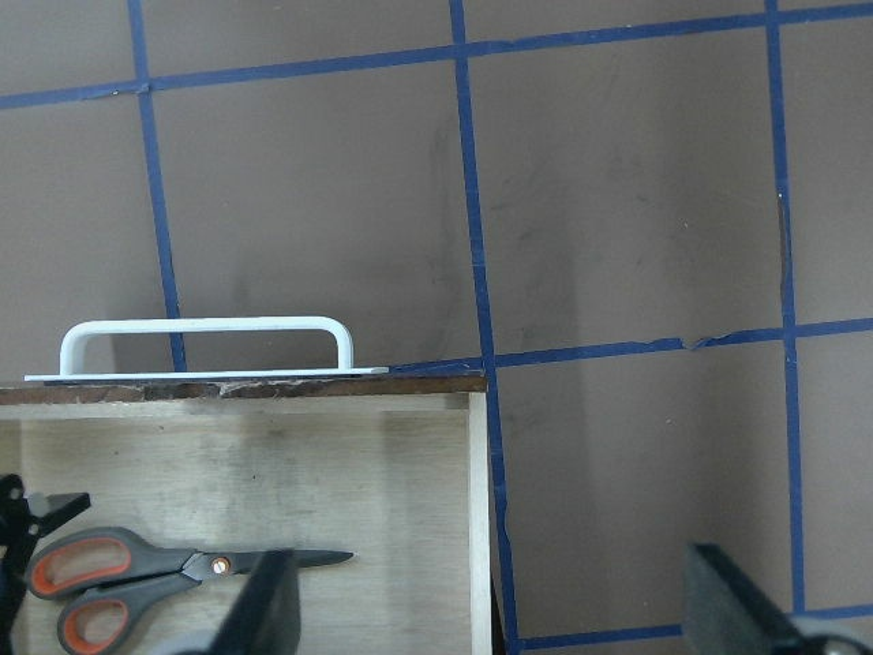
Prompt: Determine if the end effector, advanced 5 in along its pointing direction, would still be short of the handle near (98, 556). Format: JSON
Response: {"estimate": true}

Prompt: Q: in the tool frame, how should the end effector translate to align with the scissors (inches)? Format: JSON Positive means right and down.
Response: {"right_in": -8.0, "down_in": 4.4}

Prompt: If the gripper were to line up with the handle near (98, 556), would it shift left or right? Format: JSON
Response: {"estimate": "left"}

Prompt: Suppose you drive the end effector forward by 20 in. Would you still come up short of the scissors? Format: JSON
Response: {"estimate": false}

